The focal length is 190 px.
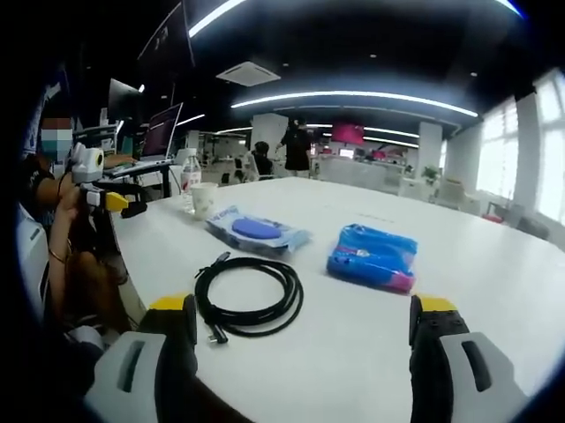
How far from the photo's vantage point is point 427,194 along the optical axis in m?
2.746

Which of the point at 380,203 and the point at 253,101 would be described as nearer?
the point at 380,203

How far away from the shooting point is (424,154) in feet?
14.714

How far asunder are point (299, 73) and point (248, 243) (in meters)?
3.921

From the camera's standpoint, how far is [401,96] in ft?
10.036

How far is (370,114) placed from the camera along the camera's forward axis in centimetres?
472.5

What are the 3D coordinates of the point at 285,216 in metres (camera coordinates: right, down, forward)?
(-0.040, 0.004, 0.508)

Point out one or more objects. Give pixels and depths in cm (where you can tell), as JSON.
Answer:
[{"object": "pouch", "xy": [372, 256], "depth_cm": 26.8}, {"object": "cable", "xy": [248, 296]}]

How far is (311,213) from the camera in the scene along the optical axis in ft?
1.796

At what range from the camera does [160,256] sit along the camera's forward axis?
0.818 ft

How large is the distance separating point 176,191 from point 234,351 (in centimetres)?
214.4

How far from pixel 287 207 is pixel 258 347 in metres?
0.473

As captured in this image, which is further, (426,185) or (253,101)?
(253,101)

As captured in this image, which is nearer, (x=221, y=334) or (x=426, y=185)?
(x=221, y=334)

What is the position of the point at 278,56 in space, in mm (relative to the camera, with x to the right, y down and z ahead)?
(-373, -2692, 2326)

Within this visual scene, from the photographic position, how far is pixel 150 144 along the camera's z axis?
63.9 centimetres

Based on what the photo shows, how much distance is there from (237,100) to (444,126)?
613.9cm

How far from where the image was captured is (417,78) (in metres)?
2.211
